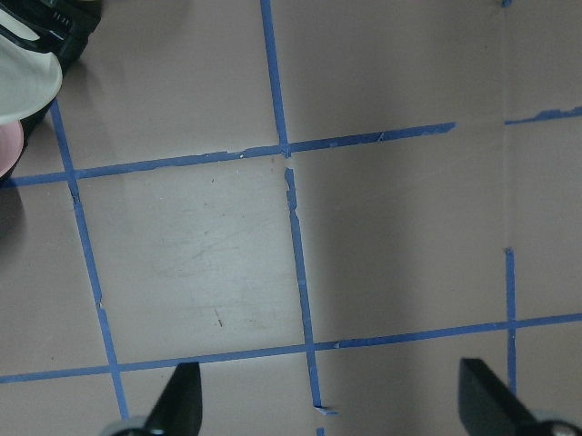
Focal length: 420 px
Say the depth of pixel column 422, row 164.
463 millimetres
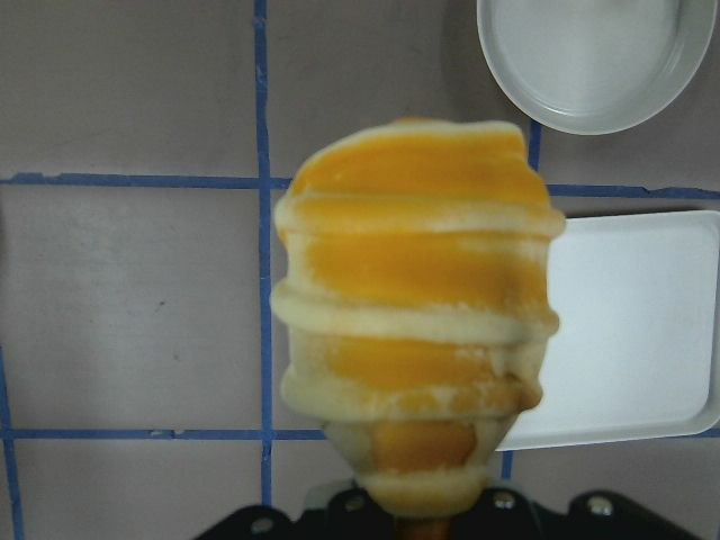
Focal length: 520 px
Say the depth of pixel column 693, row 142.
467 millimetres
